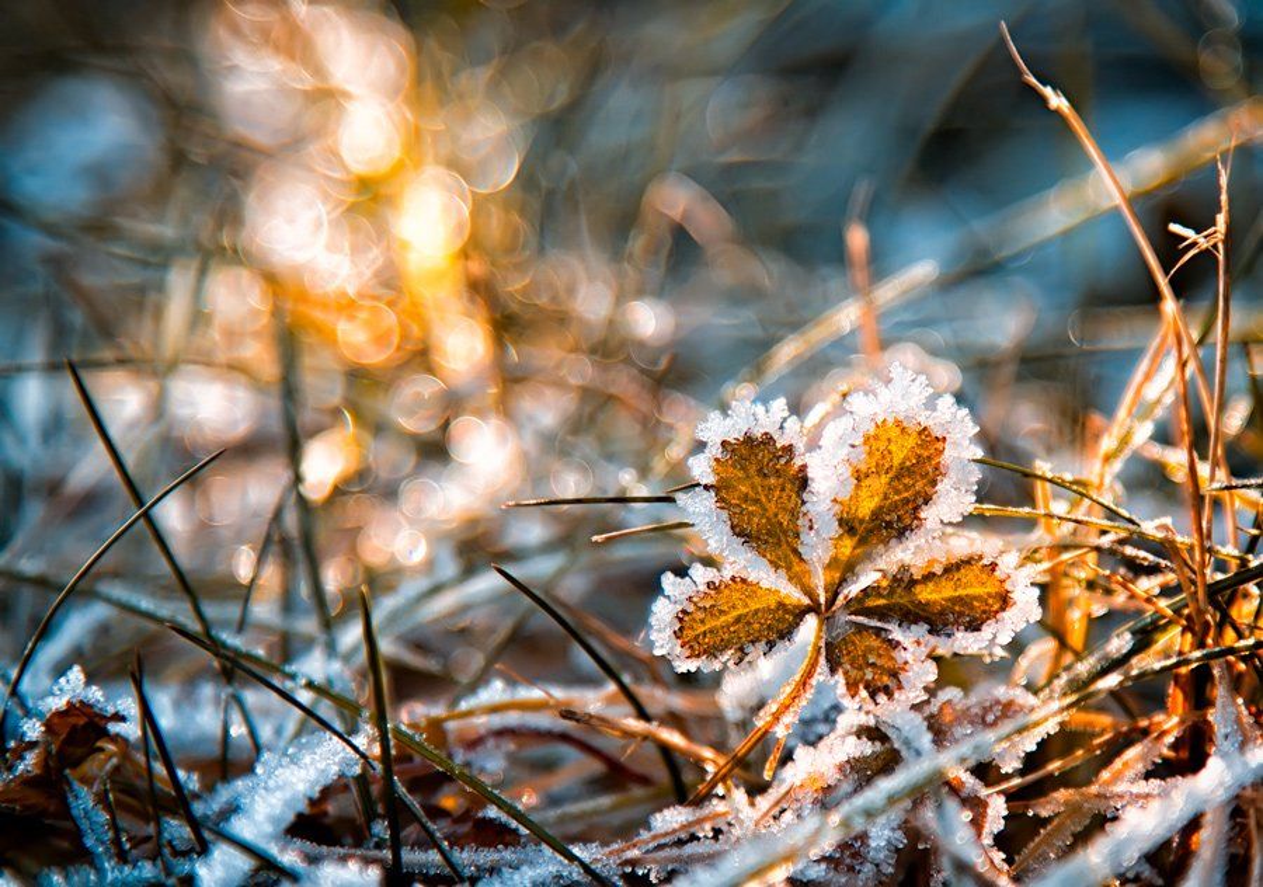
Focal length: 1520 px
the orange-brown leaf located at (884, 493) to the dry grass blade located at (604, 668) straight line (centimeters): 4
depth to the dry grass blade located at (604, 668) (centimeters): 17
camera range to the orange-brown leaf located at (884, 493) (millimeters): 152
